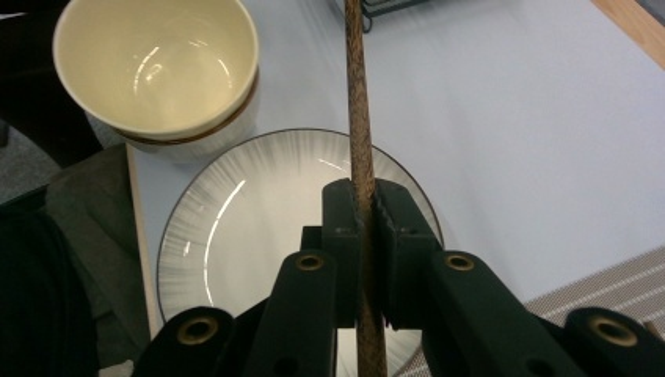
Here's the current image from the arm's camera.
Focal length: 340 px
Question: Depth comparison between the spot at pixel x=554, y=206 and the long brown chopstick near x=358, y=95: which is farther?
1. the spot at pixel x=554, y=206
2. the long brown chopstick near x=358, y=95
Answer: 1.

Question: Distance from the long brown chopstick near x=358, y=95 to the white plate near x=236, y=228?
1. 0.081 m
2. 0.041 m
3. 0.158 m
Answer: 3.

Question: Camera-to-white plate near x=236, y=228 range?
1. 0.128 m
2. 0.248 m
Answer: 2.

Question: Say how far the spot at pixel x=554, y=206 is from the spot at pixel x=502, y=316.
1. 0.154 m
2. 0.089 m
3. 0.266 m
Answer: 3.

